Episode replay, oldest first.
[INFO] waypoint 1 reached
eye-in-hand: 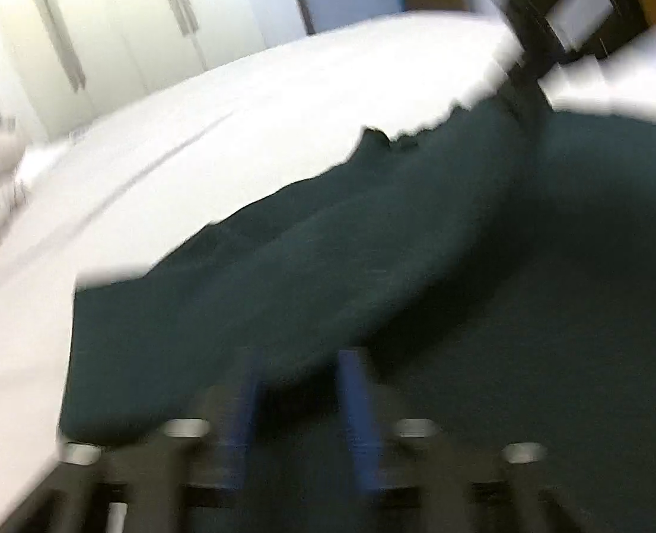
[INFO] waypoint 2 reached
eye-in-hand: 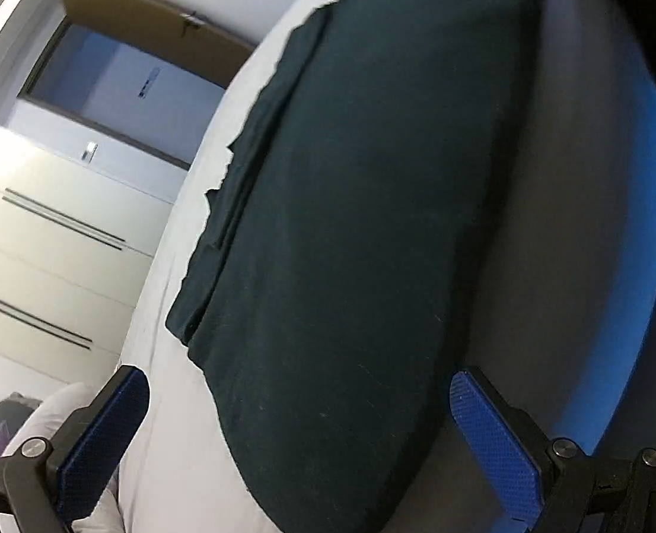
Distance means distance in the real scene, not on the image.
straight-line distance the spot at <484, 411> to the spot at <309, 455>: 12.4 cm
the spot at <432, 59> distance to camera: 21.0 cm
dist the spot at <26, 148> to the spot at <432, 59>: 279.8 cm
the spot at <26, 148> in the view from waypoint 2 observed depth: 182.6 cm
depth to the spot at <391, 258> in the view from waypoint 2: 18.7 cm
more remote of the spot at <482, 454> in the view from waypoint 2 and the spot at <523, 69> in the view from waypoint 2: the spot at <523, 69> in the view from waypoint 2
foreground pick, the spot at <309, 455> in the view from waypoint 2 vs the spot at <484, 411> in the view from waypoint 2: the spot at <484, 411> in the view from waypoint 2
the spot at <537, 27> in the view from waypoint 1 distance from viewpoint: 16.2 cm
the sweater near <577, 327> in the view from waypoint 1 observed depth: 14.3 cm
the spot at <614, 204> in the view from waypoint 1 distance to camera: 18.1 cm
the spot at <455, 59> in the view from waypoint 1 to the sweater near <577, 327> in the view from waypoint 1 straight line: 49.9 cm
